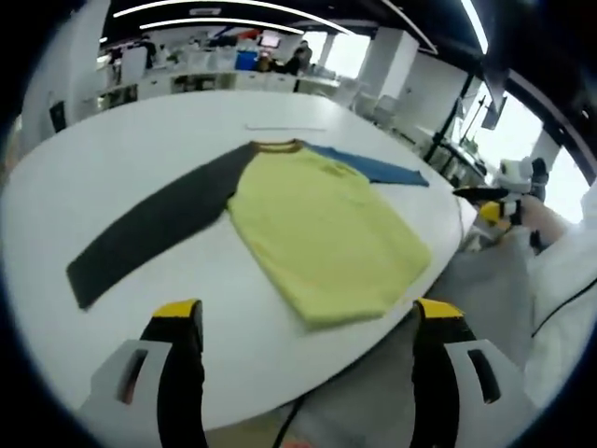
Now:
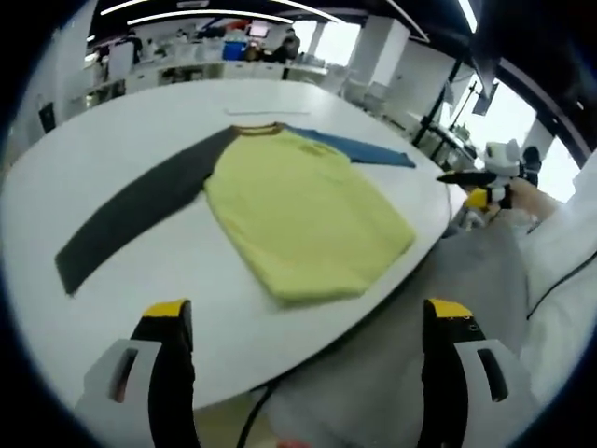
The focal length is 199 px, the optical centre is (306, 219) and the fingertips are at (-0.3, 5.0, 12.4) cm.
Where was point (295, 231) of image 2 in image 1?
[319, 254]
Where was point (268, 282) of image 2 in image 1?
[294, 305]
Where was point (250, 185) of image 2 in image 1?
[274, 206]
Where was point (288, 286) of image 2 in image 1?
[314, 310]
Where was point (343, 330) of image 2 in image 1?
[364, 350]
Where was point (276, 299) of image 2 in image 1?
[302, 322]
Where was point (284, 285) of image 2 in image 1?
[310, 308]
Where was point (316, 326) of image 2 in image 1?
[339, 347]
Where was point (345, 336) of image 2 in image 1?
[366, 355]
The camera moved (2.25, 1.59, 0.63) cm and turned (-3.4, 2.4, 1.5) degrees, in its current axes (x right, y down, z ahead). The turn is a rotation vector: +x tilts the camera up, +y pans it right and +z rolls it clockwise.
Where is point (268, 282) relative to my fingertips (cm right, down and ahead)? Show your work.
In image 1: (294, 305)
Lens distortion: too large to triangulate
Depth by eye ≈ 20.0 cm
Right of the camera ≈ -4.0 cm
Down from the camera ≈ 6.7 cm
Offset = (right, down, depth) - fingertips = (-4.0, 6.7, 20.0) - (-0.3, 5.0, 12.4) = (-3.7, 1.7, 7.6) cm
Would the fingertips close on that exact spot? no
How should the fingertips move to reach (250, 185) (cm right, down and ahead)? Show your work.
In image 1: (274, 206)
Lens distortion: too large to triangulate
Depth by eye ≈ 30.0 cm
Right of the camera ≈ -8.8 cm
Down from the camera ≈ -5.3 cm
Offset = (right, down, depth) - fingertips = (-8.8, -5.3, 30.0) - (-0.3, 5.0, 12.4) = (-8.5, -10.3, 17.6) cm
Would the fingertips close on that exact spot? no
